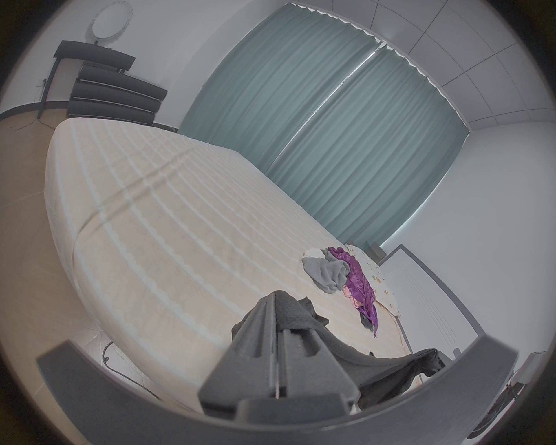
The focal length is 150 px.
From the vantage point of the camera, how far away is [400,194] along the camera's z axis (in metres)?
1.458

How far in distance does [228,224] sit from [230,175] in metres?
0.433

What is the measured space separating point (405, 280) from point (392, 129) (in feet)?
5.209

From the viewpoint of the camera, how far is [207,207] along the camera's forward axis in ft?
1.472

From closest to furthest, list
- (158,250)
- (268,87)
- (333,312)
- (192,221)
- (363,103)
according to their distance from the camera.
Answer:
1. (158,250)
2. (192,221)
3. (333,312)
4. (363,103)
5. (268,87)

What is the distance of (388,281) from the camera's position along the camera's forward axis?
1.142m

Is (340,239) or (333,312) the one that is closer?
(333,312)

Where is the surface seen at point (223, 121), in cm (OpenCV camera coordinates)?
(-71.4, -132.8, 168.2)

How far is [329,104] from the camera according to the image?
1.356 m

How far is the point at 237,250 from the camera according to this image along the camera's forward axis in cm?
40.2

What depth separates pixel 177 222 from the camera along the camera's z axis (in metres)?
0.323

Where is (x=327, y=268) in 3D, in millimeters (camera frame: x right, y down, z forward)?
(194, 182, 560)

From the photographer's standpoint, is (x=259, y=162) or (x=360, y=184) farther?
(x=259, y=162)

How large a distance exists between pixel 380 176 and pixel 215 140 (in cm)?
211.1

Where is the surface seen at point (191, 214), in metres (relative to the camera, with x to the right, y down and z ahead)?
(-0.235, -0.022, 0.375)

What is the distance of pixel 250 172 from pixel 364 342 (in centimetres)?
126.1

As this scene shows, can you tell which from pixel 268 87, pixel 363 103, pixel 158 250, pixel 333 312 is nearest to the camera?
pixel 158 250

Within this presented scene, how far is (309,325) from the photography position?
0.066m

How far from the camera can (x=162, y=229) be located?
11.00 inches

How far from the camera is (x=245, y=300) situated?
300 millimetres

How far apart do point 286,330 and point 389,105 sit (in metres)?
2.212

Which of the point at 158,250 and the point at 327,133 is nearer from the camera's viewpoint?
the point at 158,250

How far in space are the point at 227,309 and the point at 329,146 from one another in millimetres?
1739
